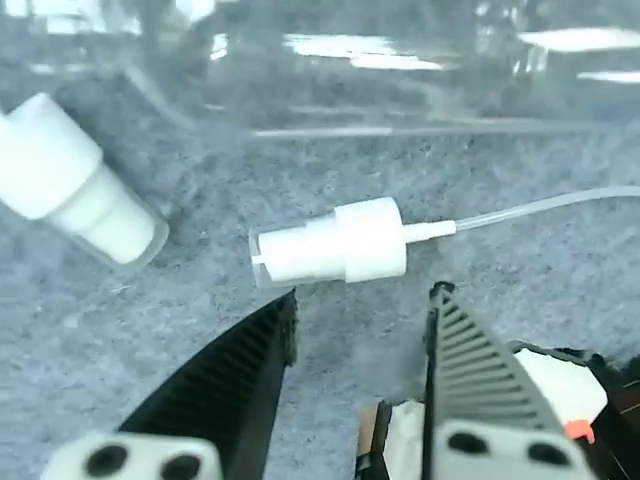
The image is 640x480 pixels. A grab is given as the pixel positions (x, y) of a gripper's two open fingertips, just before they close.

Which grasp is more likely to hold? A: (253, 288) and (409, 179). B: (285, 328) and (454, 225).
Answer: A

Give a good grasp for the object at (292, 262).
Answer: [[288, 158], [346, 284]]

